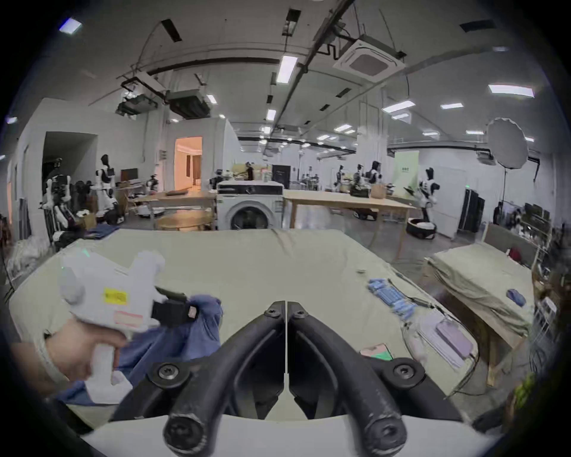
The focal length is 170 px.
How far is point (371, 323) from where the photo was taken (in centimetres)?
38.9

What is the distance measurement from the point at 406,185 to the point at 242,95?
317.62 inches

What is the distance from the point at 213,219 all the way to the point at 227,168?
532.6 cm

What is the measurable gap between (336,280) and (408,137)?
10.819 m

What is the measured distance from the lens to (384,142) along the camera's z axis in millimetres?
5440

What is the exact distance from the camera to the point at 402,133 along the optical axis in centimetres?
709.8

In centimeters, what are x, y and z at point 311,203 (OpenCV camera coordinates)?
(23.6, -23.2, 151.4)

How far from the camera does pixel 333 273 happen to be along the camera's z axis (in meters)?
0.638

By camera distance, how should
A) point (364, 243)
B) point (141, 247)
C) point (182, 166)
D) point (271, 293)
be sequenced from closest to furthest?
1. point (271, 293)
2. point (141, 247)
3. point (364, 243)
4. point (182, 166)

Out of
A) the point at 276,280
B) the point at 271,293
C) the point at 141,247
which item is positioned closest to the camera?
the point at 271,293

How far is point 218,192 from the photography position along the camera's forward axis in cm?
136.1

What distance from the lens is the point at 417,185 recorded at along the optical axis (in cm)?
335.9

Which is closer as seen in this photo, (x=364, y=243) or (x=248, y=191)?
(x=248, y=191)

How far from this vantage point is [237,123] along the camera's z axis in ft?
25.883

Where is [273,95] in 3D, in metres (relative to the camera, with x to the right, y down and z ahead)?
(-0.584, -6.553, 6.689)

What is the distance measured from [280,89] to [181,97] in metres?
4.675

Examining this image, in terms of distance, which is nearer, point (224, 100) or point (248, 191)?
point (248, 191)

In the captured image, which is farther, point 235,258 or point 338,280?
point 235,258

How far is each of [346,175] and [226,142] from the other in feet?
16.140

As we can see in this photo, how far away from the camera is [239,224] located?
1.512m

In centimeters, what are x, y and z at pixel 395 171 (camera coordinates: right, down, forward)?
(340.3, -175.2, 432.7)

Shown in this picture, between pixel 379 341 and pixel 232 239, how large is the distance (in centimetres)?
82.3

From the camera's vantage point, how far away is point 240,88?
5842mm
